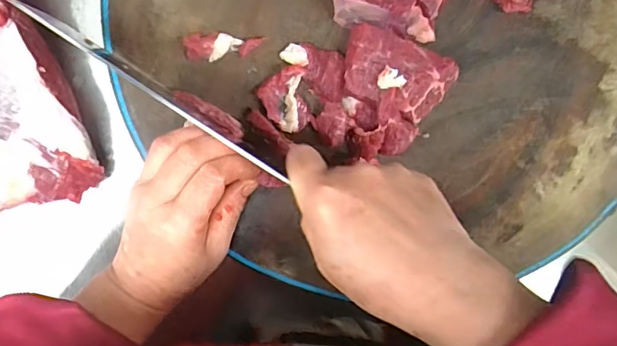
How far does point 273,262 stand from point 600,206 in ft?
0.779

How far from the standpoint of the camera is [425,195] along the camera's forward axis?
263mm

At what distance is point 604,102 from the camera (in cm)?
35.9

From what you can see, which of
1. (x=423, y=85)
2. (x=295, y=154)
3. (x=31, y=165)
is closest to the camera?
(x=295, y=154)

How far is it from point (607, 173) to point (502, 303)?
19.2 cm

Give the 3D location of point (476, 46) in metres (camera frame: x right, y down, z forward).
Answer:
(0.118, -0.089, 0.357)

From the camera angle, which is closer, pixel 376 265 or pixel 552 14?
pixel 376 265

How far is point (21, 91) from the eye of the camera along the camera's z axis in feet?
1.172

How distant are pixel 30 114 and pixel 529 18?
36.0cm

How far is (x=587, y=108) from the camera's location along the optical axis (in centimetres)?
36.0

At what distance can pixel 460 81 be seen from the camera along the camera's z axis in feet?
1.172

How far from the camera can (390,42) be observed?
0.328 metres

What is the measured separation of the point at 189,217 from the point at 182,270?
3.8 cm

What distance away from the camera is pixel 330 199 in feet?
0.824

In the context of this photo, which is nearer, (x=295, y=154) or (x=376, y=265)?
(x=376, y=265)

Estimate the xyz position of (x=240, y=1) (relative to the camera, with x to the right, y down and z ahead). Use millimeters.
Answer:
(-46, -116, 343)

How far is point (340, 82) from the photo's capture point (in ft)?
1.113

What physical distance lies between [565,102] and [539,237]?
0.098m

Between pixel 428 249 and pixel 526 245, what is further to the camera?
pixel 526 245

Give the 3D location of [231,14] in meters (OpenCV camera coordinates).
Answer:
(-0.053, -0.108, 0.344)

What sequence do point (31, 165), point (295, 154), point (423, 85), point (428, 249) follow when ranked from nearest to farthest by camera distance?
point (428, 249) < point (295, 154) < point (423, 85) < point (31, 165)

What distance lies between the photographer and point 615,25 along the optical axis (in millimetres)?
356
